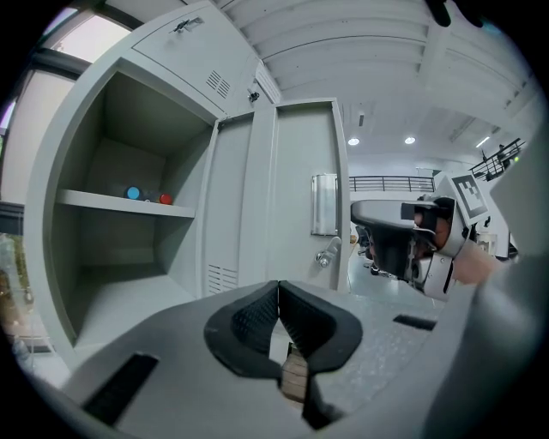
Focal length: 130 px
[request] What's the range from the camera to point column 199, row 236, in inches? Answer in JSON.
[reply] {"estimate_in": 8.7}
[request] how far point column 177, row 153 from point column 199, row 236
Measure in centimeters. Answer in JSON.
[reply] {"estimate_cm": 38.1}
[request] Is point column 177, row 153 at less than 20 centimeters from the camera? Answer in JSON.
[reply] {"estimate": false}
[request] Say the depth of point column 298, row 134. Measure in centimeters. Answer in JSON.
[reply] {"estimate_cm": 21.9}
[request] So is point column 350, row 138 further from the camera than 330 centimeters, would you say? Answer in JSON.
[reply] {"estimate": true}
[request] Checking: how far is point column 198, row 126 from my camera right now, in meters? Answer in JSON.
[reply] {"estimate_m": 0.273}
